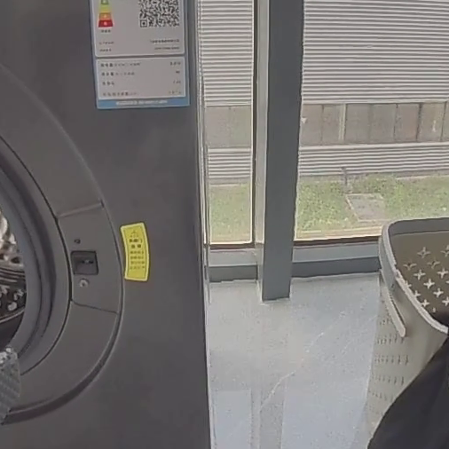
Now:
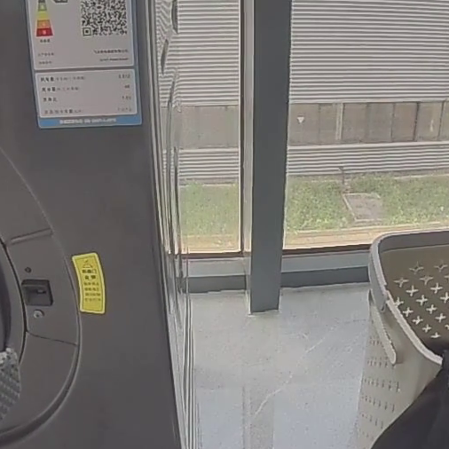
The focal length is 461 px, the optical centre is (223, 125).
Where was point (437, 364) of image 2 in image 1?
[443, 334]
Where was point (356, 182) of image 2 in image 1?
[359, 182]
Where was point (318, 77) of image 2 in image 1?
[323, 77]
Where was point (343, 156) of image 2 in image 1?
[347, 156]
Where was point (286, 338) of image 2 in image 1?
[296, 325]
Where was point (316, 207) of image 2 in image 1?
[319, 207]
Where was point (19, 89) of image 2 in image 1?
[80, 73]
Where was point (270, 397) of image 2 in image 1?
[282, 381]
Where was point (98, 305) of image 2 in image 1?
[142, 273]
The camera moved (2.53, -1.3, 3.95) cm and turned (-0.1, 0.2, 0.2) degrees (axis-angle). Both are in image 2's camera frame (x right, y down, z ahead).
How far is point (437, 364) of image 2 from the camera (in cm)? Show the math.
Match in image 1: (443, 334)
Lens distortion: too large to triangulate
Depth: about 38.4 cm
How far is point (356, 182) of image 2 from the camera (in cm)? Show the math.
Match in image 1: (359, 182)
Lens distortion: small
Without the rotation = (359, 182) rotated by (0.1, -0.2, -0.2) degrees = (357, 181)
Shift in x = 357 - 356 = 1 px, too small to triangulate
Depth: about 105.1 cm
